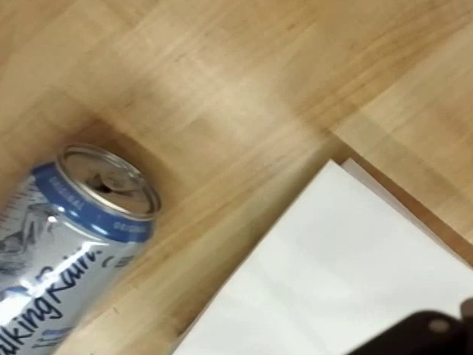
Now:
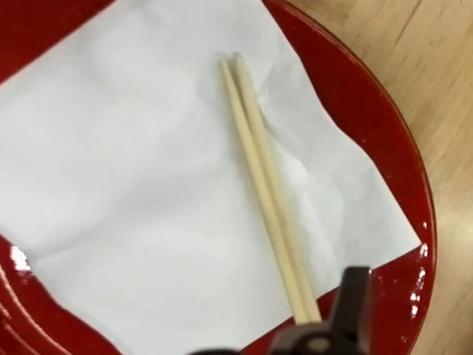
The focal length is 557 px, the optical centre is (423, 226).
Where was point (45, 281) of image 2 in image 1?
out of view
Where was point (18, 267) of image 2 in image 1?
out of view
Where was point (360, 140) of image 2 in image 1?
out of view
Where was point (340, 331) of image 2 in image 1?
on the gripper
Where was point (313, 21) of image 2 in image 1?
out of view
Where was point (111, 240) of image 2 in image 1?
out of view
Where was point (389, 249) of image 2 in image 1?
out of view
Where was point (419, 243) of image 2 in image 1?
out of view
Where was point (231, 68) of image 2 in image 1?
out of view
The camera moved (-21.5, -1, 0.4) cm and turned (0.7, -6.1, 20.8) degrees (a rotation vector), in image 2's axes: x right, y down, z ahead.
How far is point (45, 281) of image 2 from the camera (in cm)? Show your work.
In image 1: out of view, so can't triangulate
Depth ≈ 26.4 cm
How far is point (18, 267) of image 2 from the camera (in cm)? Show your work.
In image 1: out of view, so can't triangulate
Depth ≈ 26.5 cm
